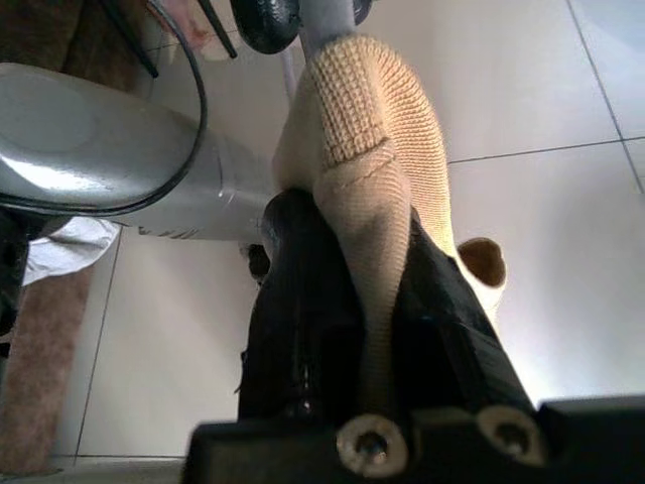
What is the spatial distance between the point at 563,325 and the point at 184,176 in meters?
0.622

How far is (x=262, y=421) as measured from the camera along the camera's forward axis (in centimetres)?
6.1

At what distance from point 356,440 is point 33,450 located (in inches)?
39.43

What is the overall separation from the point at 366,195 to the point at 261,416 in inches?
1.66

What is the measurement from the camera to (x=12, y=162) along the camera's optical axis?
0.669 feet

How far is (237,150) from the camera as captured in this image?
0.311 meters

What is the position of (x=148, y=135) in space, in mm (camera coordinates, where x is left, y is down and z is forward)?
(106, -62, 248)

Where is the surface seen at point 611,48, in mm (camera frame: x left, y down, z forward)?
(-595, -388, 838)

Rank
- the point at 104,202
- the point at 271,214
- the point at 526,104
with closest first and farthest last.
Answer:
the point at 271,214, the point at 104,202, the point at 526,104

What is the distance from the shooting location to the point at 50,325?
2.717ft

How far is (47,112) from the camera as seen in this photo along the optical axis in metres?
0.213

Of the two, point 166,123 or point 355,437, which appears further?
point 166,123

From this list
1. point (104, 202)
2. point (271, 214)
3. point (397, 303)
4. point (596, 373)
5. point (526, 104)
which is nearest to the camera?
point (397, 303)

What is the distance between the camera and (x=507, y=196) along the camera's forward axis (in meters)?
0.754

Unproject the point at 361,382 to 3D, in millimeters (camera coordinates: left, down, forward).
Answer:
(-6, 23, 63)

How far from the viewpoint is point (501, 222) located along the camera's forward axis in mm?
735

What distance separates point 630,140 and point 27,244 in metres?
0.905

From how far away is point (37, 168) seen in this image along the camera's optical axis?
0.693 ft

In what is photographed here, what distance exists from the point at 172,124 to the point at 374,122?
0.235m

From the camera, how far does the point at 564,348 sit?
62.0cm

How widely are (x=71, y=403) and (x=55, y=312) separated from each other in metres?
0.191

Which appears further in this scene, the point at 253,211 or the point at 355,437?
the point at 253,211

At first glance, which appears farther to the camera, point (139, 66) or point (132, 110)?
point (139, 66)
